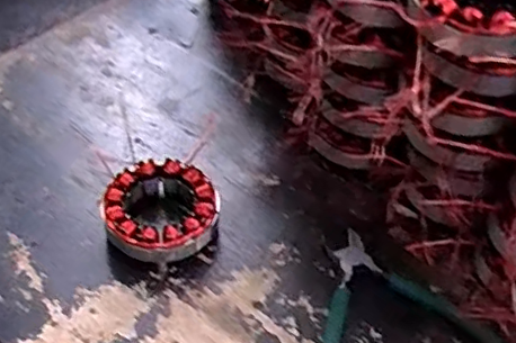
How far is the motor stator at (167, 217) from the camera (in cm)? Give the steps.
Edge pixels: (100, 211), (219, 211)
Actual size ≈ 9.2 cm
Size in the image = 219 − 100 = 119 px
Focal length ≈ 650 px
Distance from the camera = focal length × actual size / size in the image = 650 × 9.2 / 119 = 50.3 cm
